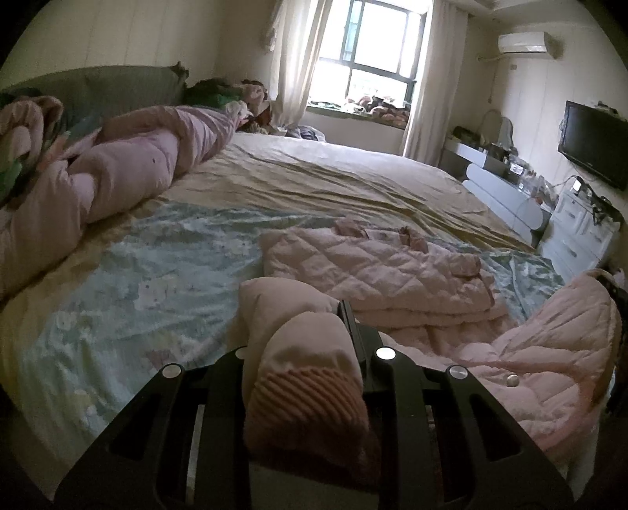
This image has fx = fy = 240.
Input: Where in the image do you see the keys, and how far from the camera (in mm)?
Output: not in frame
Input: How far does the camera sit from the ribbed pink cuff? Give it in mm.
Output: 51 mm
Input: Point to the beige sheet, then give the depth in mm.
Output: <334, 184>, 893 mm
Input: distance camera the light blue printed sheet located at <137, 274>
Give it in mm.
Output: 386 mm
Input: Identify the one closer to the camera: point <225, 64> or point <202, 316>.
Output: point <202, 316>
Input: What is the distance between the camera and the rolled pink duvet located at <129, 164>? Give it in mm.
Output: 491 mm
